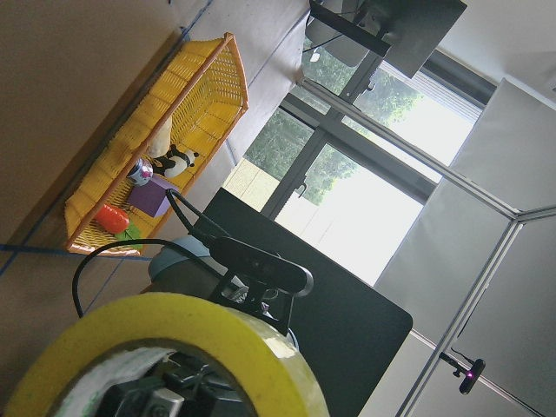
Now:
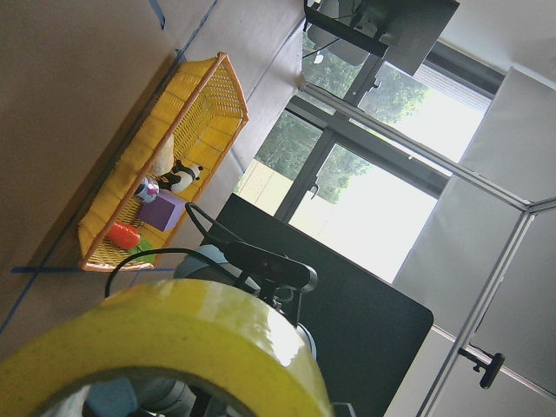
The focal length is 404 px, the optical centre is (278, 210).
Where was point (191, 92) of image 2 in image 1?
[194, 72]
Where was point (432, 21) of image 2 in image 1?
[436, 23]
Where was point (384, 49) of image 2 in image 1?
[386, 48]
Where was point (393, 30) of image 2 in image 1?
[396, 30]
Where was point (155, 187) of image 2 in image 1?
[149, 170]
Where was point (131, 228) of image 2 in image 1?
[120, 212]
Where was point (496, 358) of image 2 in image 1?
[477, 364]
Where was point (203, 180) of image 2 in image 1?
[198, 167]
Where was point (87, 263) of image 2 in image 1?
[72, 244]
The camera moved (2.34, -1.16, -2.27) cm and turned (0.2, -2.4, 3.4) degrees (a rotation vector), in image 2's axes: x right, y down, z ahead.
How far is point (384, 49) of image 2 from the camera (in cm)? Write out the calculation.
Same point in image 1: (386, 48)
Lens distortion: small
Without the rotation = (386, 48) rotated by (-0.2, 2.4, -3.4) degrees = (394, 41)
Parallax in x = 394 - 384 = 10 px
Pixels from centre = 394 - 278 = 116 px
Depth = (focal length × move right - pixels from centre × move ahead) / parallax = (404 × 2.34 - 116 × (-2.27)) / 10 = (945.36 - (-263.32)) / 10 = 1208.68 / 10 = 120.9 cm
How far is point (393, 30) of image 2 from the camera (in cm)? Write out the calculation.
Same point in image 1: (396, 30)
Lens distortion: small
Without the rotation = (396, 30) rotated by (-0.2, 2.4, -3.4) degrees = (403, 22)
Parallax in x = 403 - 393 = 10 px
Pixels from centre = 403 - 278 = 125 px
Depth = (focal length × move right - pixels from centre × move ahead) / parallax = (404 × 2.34 - 125 × (-2.27)) / 10 = (945.36 - (-283.75)) / 10 = 1229.11 / 10 = 122.9 cm
